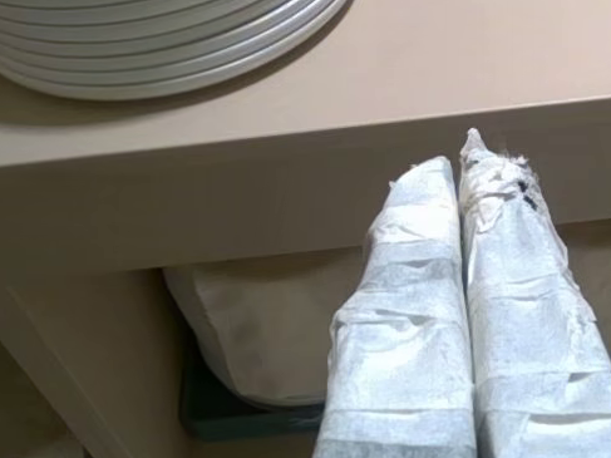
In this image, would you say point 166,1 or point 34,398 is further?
point 34,398

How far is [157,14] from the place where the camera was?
0.394 m

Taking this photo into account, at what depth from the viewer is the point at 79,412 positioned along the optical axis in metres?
0.642

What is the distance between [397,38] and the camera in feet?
1.460

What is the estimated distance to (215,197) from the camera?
0.445 m

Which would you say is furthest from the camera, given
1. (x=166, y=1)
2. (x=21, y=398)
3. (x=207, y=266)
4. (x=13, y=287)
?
(x=21, y=398)

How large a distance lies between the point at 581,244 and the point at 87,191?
1.269ft

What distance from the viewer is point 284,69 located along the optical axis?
441 millimetres

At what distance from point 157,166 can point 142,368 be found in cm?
36.9

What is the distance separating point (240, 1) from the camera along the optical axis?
1.326 feet

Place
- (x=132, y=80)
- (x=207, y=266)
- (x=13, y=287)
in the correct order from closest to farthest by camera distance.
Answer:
(x=132, y=80) → (x=13, y=287) → (x=207, y=266)

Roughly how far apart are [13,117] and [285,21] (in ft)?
0.513

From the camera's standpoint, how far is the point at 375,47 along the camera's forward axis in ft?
1.452

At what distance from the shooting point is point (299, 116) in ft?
1.355

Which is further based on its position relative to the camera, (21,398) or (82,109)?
(21,398)

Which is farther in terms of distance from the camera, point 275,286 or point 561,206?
point 275,286

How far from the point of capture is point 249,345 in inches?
29.23

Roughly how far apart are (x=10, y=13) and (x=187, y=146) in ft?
0.346

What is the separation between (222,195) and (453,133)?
13.0 cm

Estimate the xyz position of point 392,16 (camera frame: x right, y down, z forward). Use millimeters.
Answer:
(51, -123, 461)

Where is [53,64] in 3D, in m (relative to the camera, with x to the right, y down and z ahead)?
(-0.128, -0.084, 0.425)

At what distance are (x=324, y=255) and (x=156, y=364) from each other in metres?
0.225

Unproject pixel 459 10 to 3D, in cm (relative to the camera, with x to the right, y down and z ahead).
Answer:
(9.0, -12.6, 45.5)
